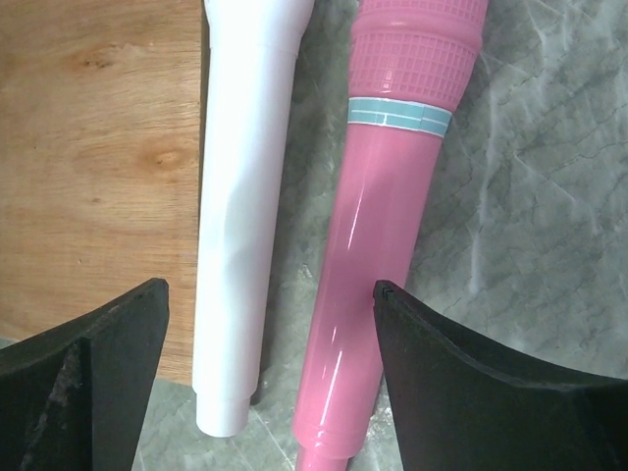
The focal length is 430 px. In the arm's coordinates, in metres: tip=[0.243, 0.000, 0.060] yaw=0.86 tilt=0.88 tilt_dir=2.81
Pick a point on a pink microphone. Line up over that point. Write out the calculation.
Pink microphone: pixel (377, 216)
Where the gripper would land: (319, 266)
Gap right in the image ≈ 0.034 m
Gap up in the image ≈ 0.024 m
Image right, in the arm's axes = (cos(yaw), sin(yaw)) = (cos(0.86), sin(0.86)) = (0.652, 0.758)
Image up, in the arm's axes = (-sin(yaw), cos(yaw)) = (-0.758, 0.652)
Move = gap right * image right + gap up * image up = 0.034 * (0.652, 0.758) + 0.024 * (-0.758, 0.652) = (0.004, 0.041) m
Target = tip + move = (0.243, 0.000) + (0.004, 0.041) = (0.247, 0.041) m
Length of the move = sqrt(0.004^2 + 0.041^2) = 0.041 m
Lined up already (within 0.02 m)? 0.041 >= 0.02, so no
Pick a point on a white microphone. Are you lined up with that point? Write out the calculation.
White microphone: pixel (239, 197)
Where the gripper would land: (319, 266)
Gap right in the image ≈ -0.024 m
Gap up in the image ≈ 0.031 m
Image right, in the arm's axes = (cos(yaw), sin(yaw)) = (cos(0.86), sin(0.86)) = (0.652, 0.758)
Image up, in the arm's axes = (-sin(yaw), cos(yaw)) = (-0.758, 0.652)
Move = gap right * image right + gap up * image up = -0.024 * (0.652, 0.758) + 0.031 * (-0.758, 0.652) = (-0.039, 0.002) m
Target = tip + move = (0.243, 0.000) + (-0.039, 0.002) = (0.204, 0.002) m
Length of the move = sqrt((-0.039)^2 + 0.002^2) = 0.039 m
Lined up (within 0.02 m)? 0.039 >= 0.02, so no
